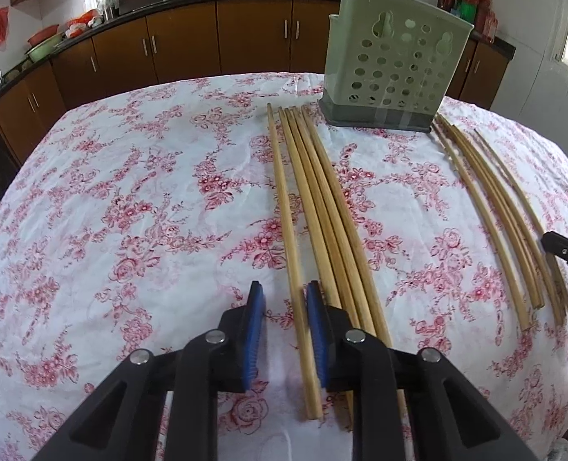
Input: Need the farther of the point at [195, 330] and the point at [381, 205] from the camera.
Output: Of the two, the point at [195, 330] and the point at [381, 205], the farther is the point at [381, 205].
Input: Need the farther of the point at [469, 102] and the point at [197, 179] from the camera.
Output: Of the two, the point at [469, 102] and the point at [197, 179], the farther is the point at [469, 102].
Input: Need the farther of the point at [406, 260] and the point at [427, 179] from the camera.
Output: Of the two, the point at [406, 260] and the point at [427, 179], the farther is the point at [427, 179].
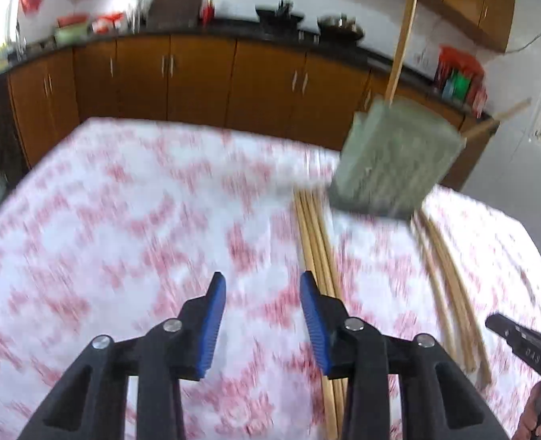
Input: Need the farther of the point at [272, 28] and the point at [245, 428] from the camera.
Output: Of the two, the point at [272, 28] and the point at [245, 428], the farther is the point at [272, 28].
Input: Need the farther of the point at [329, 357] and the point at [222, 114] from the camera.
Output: Of the two, the point at [329, 357] and the point at [222, 114], the farther is the point at [222, 114].
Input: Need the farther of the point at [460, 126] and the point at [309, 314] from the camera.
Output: Of the two, the point at [460, 126] and the point at [309, 314], the farther is the point at [460, 126].
